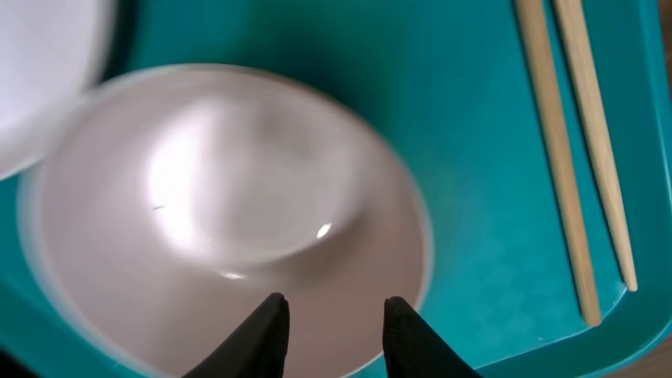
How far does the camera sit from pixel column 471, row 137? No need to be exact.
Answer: Approximately 134 mm.
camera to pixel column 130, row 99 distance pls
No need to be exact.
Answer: Pixel column 130, row 99 sits about 126 mm away.
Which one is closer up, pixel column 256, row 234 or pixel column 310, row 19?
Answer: Pixel column 310, row 19, by the look of it.
